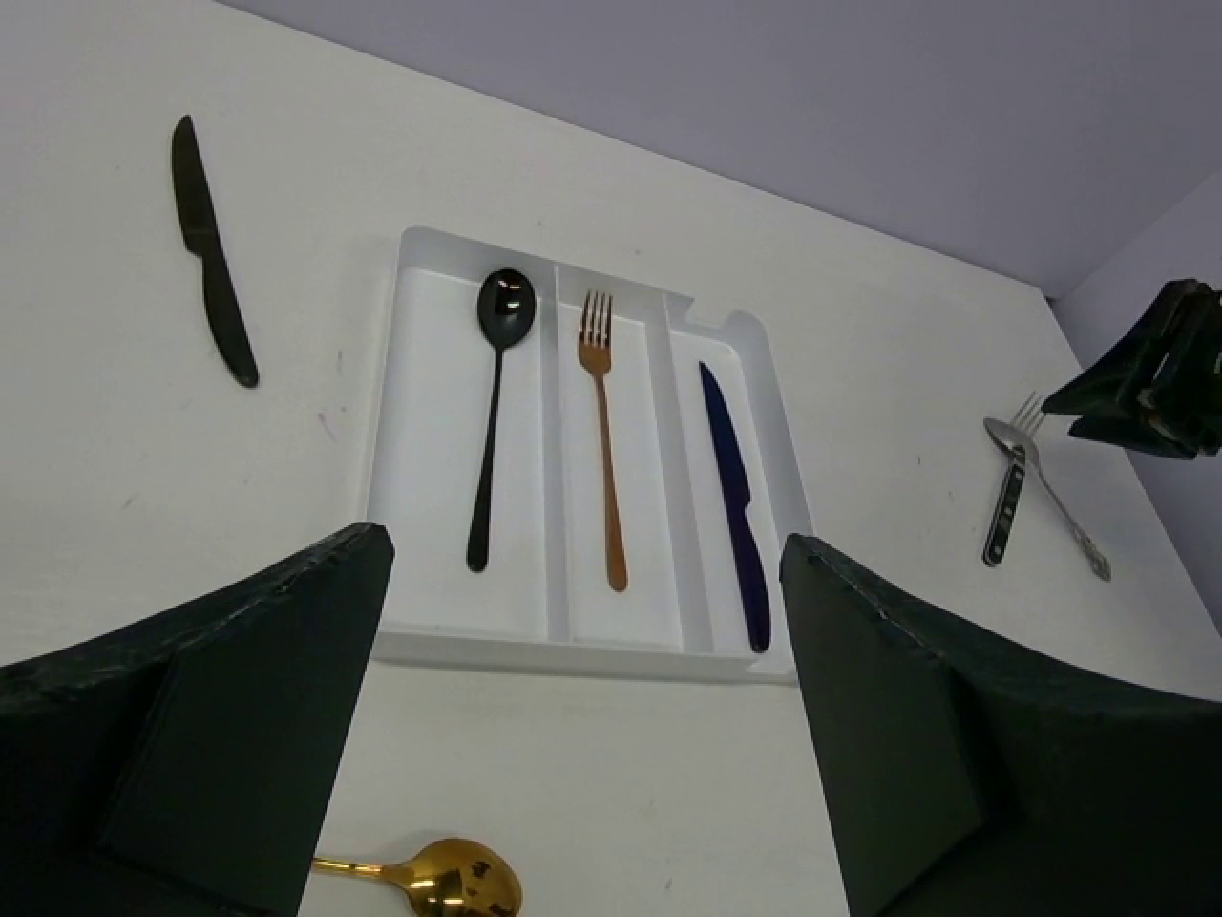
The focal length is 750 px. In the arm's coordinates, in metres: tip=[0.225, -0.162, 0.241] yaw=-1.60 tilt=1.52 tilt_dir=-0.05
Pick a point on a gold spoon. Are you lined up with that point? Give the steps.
Gold spoon: pixel (455, 877)
Spot straight below the gripper: (369, 792)
Error right in the picture: about 0.039 m
Error up in the picture: about -0.032 m
Picture right, in the arm's axes = (cos(yaw), sin(yaw)) = (cos(-1.60), sin(-1.60)) = (-0.029, -1.000)
Picture up, in the arm's axes = (-sin(yaw), cos(yaw)) = (1.000, -0.029)
Move = error right * picture right + error up * picture up = 0.039 * (-0.029, -1.000) + (-0.032) * (1.000, -0.029) = (-0.033, -0.038) m
New position = tip + move = (0.225, -0.162) + (-0.033, -0.038) = (0.192, -0.200) m
Distance to move = sqrt((-0.033)^2 + (-0.038)^2) = 0.050 m
Lined up (within 0.02 m)? 0.050 >= 0.02, so no
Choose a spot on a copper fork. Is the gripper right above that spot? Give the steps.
Copper fork: pixel (596, 316)
Spot straight below the gripper: (369, 792)
Error right in the picture: about 0.089 m
Error up in the picture: about 0.312 m
Picture right, in the arm's axes = (cos(yaw), sin(yaw)) = (cos(-1.60), sin(-1.60)) = (-0.029, -1.000)
Picture up, in the arm's axes = (-sin(yaw), cos(yaw)) = (1.000, -0.029)
Move = error right * picture right + error up * picture up = 0.089 * (-0.029, -1.000) + 0.312 * (1.000, -0.029) = (0.309, -0.098) m
New position = tip + move = (0.225, -0.162) + (0.309, -0.098) = (0.534, -0.260) m
Distance to move = sqrt(0.309^2 + (-0.098)^2) = 0.324 m
Lined up (within 0.02 m)? 0.324 >= 0.02, so no
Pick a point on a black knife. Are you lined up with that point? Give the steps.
Black knife: pixel (197, 218)
Spot straight below the gripper: (369, 792)
Error right in the picture: about -0.160 m
Error up in the picture: about 0.299 m
Picture right, in the arm's axes = (cos(yaw), sin(yaw)) = (cos(-1.60), sin(-1.60)) = (-0.029, -1.000)
Picture up, in the arm's axes = (-sin(yaw), cos(yaw)) = (1.000, -0.029)
Move = error right * picture right + error up * picture up = -0.160 * (-0.029, -1.000) + 0.299 * (1.000, -0.029) = (0.304, 0.151) m
New position = tip + move = (0.225, -0.162) + (0.304, 0.151) = (0.529, -0.011) m
Distance to move = sqrt(0.304^2 + 0.151^2) = 0.339 m
Lined up (within 0.02 m)? 0.339 >= 0.02, so no
